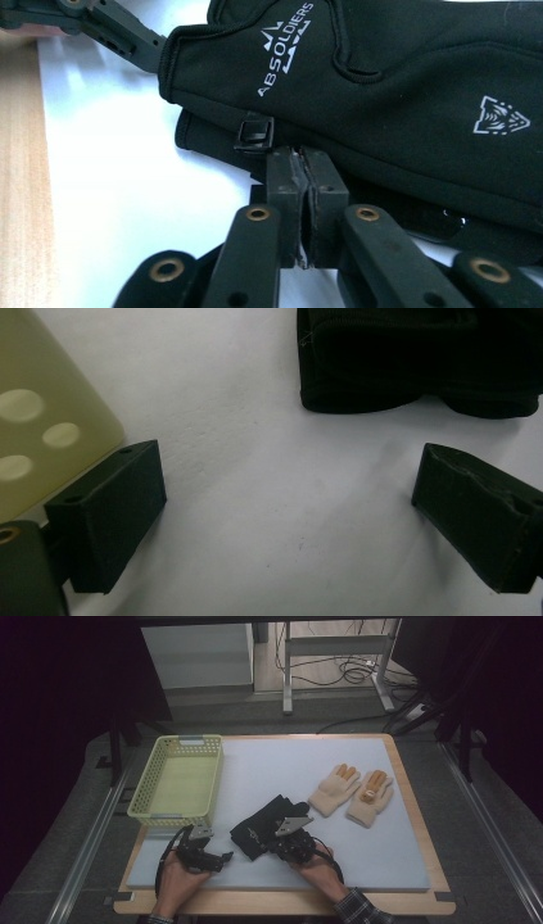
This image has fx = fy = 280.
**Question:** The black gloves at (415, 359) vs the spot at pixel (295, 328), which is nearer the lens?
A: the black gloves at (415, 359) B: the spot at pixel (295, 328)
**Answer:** A: the black gloves at (415, 359)

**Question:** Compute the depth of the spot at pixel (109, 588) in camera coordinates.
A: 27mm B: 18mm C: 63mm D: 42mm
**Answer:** C: 63mm

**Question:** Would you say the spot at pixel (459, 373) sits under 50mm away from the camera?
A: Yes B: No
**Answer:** B: No

